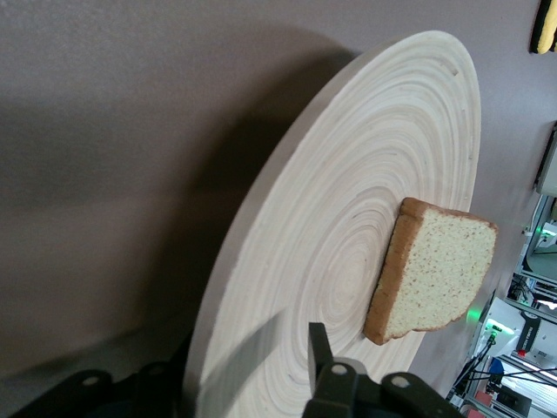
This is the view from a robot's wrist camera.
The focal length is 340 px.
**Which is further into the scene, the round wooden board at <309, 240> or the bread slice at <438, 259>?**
bread slice

